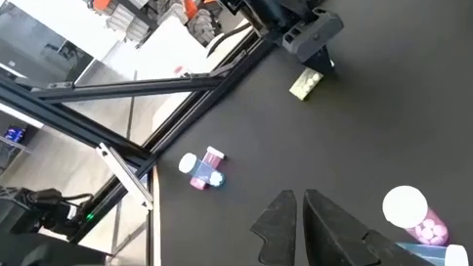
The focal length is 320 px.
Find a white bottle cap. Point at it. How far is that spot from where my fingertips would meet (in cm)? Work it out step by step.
Where the fingertips would meet: at (296, 200), depth: about 10.9 cm
White bottle cap: at (405, 203), depth: about 19.9 cm
Forward = object depth - fingertip depth = 19.9 - 10.9 = 9.0 cm
Right of the fingertips: about 7.7 cm
Down from the fingertips: about 1.7 cm
Distance = sqrt(forward^2 + right^2 + down^2) = sqrt(9.0^2 + 7.7^2 + 1.7^2) = 12.0 cm
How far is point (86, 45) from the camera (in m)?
4.62
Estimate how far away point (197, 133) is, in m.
0.57
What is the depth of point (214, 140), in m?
0.52
